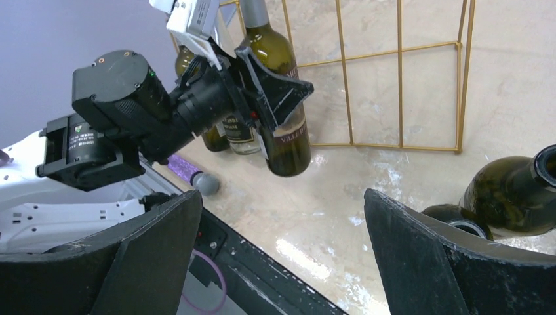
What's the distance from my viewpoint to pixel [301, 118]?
39.1 cm
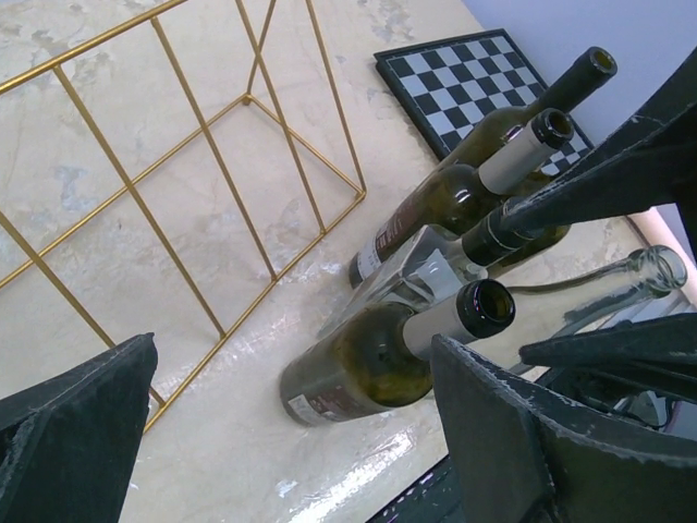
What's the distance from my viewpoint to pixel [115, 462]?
11.1 cm
